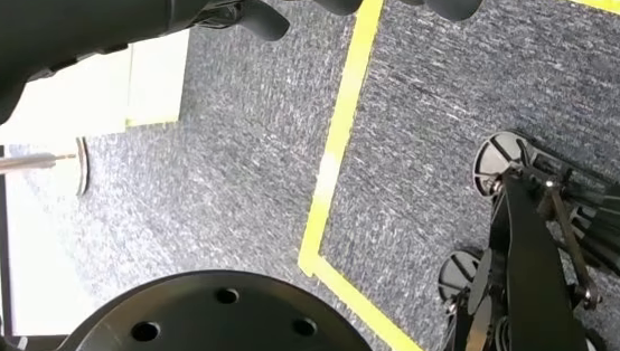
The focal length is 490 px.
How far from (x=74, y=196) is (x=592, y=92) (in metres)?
2.020

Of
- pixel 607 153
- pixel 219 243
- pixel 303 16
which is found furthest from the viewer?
pixel 219 243

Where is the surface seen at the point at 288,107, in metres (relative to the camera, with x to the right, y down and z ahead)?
(-0.046, -0.149, 1.061)

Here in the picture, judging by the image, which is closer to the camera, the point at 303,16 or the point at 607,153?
the point at 607,153

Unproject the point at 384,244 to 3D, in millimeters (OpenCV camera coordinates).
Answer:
(149, 136, 969)

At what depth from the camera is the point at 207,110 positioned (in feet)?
4.180

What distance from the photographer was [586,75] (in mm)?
630

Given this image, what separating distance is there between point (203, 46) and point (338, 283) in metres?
0.668

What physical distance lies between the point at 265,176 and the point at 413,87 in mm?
475

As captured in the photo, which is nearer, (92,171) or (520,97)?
(520,97)

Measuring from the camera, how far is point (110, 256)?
199.7 centimetres

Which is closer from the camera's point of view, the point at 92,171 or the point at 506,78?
the point at 506,78

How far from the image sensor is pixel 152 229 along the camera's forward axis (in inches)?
65.54

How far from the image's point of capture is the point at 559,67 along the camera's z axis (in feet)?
2.144

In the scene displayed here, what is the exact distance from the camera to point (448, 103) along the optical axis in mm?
789

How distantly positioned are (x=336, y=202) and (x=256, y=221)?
0.293 meters

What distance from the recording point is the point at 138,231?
5.743ft

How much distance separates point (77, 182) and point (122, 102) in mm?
911

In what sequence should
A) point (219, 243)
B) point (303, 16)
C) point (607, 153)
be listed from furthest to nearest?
point (219, 243), point (303, 16), point (607, 153)

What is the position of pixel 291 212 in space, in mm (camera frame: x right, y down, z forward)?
(-41, 86, 1145)

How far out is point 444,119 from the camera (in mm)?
799

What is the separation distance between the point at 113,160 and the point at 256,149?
79.7 cm

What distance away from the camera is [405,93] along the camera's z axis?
0.839m
